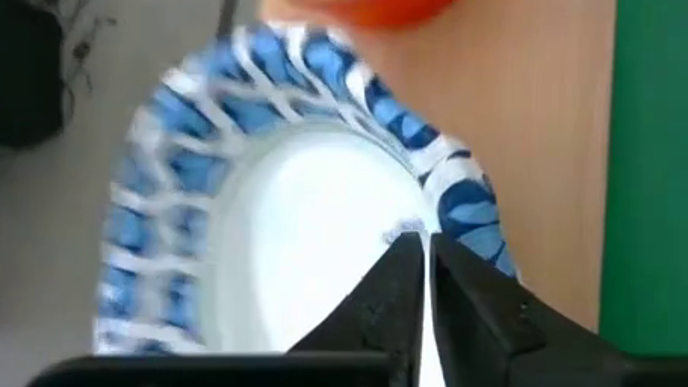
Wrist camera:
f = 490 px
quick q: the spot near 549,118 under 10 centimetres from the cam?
no
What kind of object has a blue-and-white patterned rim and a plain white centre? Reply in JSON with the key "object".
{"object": "plate or shallow bowl"}
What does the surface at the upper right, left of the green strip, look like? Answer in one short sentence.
It is a plain, light brown surface that looks like wood.
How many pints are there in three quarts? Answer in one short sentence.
There are six pints in three quarts.
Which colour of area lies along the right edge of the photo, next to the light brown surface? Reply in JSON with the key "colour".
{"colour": "green"}
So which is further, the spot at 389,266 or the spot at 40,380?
the spot at 389,266
